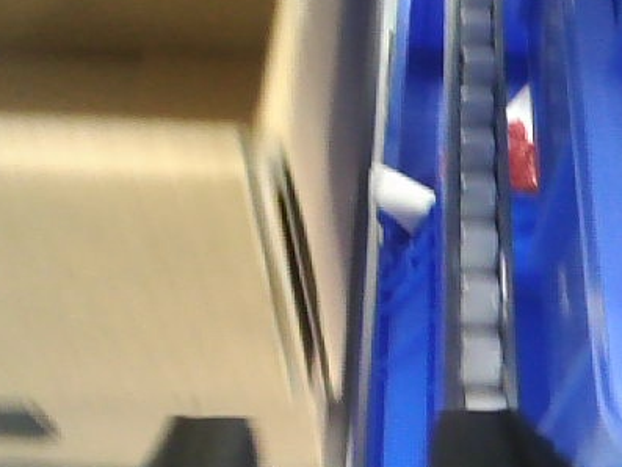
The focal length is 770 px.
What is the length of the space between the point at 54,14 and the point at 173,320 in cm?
30.4

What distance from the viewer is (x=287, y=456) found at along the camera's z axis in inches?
12.39

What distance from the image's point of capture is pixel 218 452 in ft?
0.322

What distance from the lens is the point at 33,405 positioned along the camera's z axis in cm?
27.5

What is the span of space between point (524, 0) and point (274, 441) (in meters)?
0.373

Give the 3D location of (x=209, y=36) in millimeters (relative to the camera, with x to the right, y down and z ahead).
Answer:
(-59, -115, 463)

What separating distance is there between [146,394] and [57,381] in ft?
0.094

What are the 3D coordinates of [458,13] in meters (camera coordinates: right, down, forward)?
(0.104, -0.155, 0.550)

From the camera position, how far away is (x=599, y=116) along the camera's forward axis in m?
0.300

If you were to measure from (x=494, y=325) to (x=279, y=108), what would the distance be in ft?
0.888

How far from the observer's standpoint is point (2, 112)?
0.469 metres

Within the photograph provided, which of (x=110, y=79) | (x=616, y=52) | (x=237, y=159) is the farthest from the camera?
(x=110, y=79)

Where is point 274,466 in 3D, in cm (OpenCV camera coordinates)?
(-1.5, 9.9, 33.1)

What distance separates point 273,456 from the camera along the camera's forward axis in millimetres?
316

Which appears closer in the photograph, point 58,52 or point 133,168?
point 133,168

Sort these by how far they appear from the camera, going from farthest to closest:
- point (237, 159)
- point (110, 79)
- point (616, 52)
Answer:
point (110, 79) → point (616, 52) → point (237, 159)

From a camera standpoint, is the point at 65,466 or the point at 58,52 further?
the point at 58,52

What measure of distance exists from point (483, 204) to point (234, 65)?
0.559 ft

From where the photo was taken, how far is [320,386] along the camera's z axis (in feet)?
0.896

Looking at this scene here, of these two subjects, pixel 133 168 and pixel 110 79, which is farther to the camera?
pixel 110 79

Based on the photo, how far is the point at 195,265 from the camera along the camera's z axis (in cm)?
19.4

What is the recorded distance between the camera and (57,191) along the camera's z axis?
0.176 metres

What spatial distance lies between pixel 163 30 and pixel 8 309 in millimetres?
281
